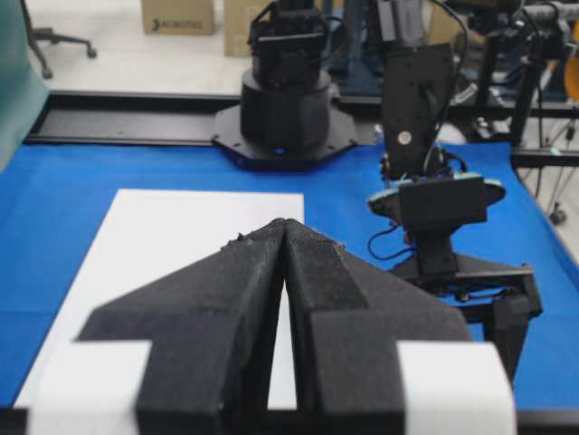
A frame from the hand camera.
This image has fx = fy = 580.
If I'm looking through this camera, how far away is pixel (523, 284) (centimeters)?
40.5
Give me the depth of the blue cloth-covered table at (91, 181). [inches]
28.1
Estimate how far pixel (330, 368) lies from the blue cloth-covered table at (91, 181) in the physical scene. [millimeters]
686
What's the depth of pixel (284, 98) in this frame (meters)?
0.722
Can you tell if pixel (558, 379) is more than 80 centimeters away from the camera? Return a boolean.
False
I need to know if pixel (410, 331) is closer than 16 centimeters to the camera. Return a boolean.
True
